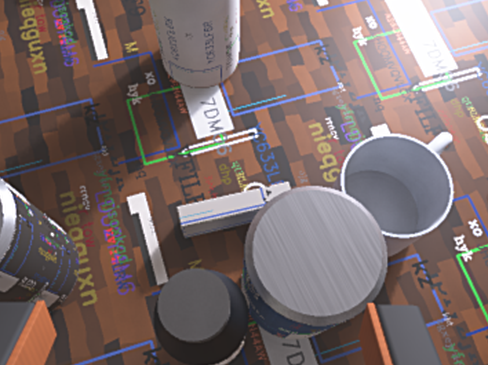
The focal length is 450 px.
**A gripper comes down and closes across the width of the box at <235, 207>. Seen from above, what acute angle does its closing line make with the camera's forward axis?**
approximately 14 deg

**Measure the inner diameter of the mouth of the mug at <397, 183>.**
approximately 7 cm

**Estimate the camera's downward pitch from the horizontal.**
approximately 67 deg

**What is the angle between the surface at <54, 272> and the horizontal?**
approximately 90 deg

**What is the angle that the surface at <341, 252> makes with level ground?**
approximately 0 deg

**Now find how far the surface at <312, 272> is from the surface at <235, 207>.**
approximately 11 cm

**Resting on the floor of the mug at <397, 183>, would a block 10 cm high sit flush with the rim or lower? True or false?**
false

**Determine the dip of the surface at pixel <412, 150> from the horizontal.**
approximately 89 deg

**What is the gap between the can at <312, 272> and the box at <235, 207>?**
approximately 2 cm

